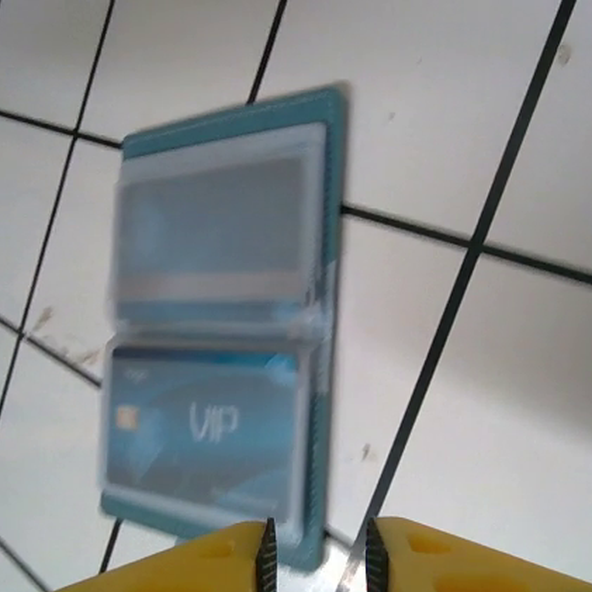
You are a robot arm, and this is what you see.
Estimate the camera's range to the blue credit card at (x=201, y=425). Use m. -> Looks like 0.194 meters.
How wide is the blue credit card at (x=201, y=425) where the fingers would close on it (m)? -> About 0.055 meters across.
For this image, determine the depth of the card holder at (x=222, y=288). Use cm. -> 20.3 centimeters, roughly.
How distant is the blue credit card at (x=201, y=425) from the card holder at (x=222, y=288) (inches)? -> Close to 2.0 inches.
